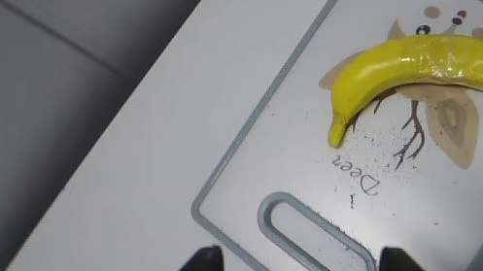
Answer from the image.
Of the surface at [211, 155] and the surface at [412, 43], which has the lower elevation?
the surface at [211, 155]
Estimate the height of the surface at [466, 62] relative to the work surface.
3.4 centimeters
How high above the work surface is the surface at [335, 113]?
1.9 centimeters
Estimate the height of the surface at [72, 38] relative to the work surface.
5.2 centimeters
